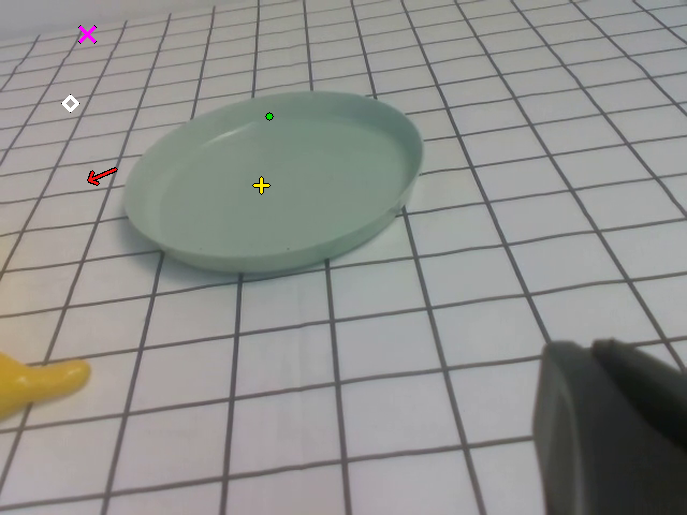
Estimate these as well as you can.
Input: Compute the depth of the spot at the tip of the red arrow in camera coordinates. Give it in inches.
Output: Around 18.3 inches
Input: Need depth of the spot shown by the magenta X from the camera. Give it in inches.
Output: Around 26.6 inches
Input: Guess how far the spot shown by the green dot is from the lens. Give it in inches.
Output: Around 19.2 inches
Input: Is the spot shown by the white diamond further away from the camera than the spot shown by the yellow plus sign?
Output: Yep
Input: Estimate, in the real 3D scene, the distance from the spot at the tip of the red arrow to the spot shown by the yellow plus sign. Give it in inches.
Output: Around 5.1 inches
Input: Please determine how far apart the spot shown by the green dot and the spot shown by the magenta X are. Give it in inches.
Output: Around 12.1 inches
